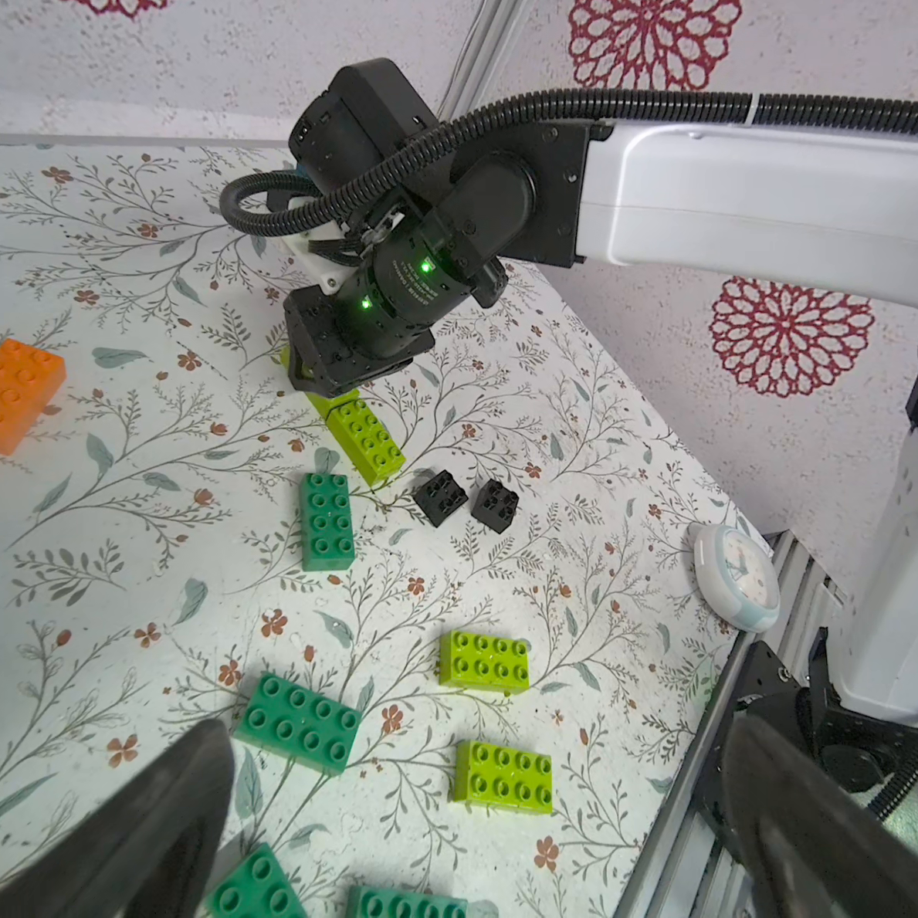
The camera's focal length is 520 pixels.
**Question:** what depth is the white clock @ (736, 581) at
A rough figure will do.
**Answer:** 532 mm

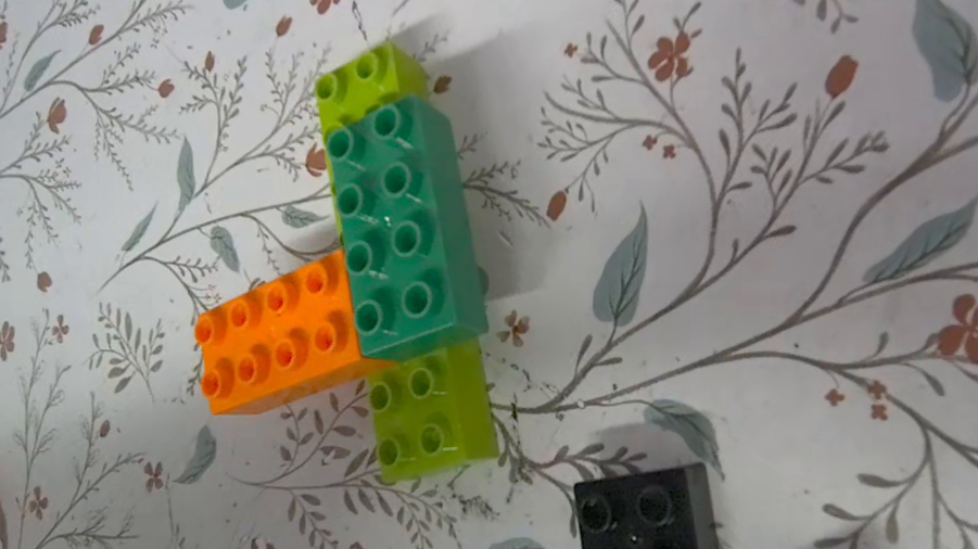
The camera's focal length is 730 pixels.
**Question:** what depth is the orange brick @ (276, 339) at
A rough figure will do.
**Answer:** 224 mm

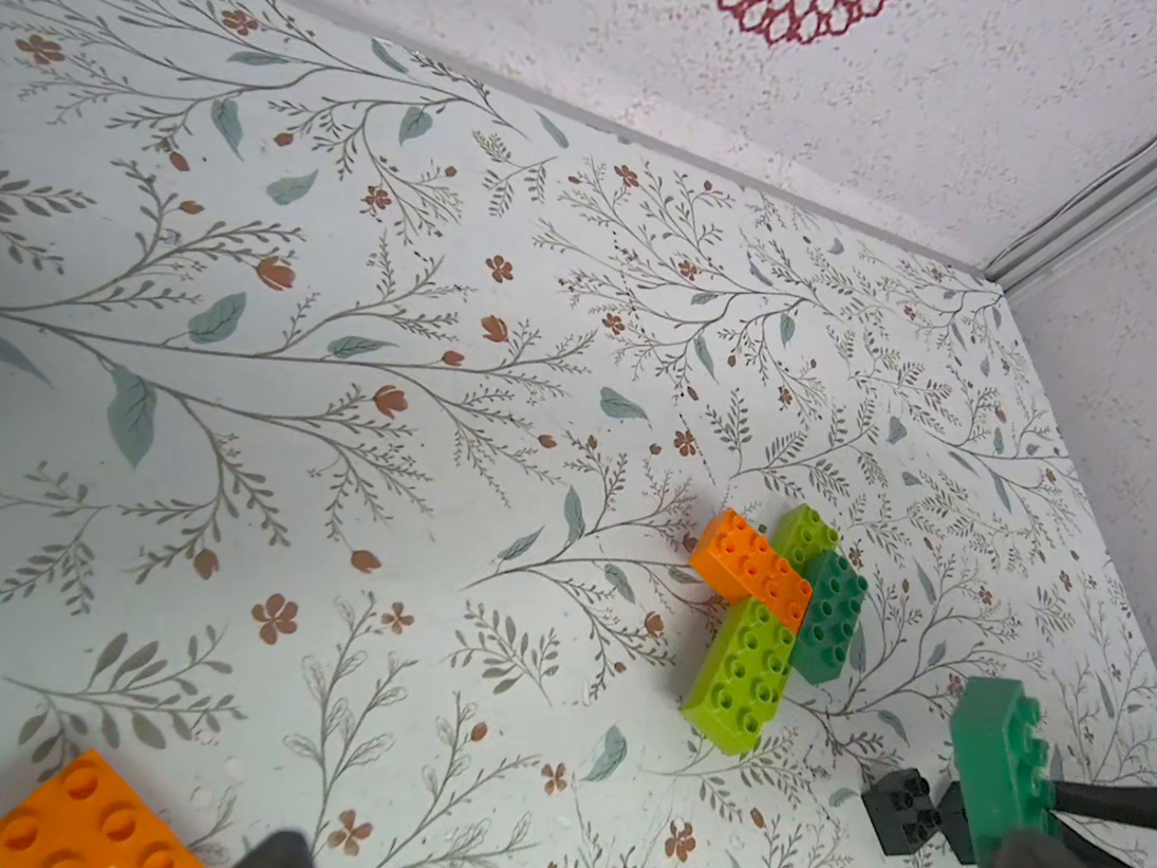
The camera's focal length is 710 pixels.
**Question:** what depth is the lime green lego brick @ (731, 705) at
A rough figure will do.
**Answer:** 322 mm

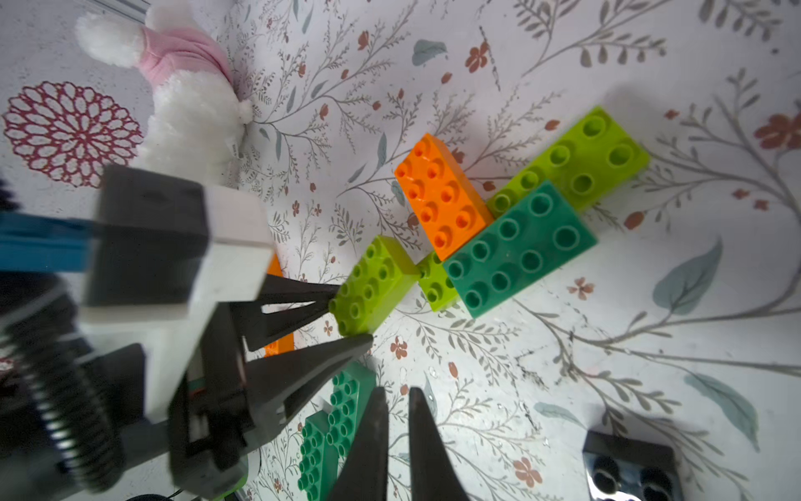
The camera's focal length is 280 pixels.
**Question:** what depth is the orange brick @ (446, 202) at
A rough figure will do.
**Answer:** 150 mm

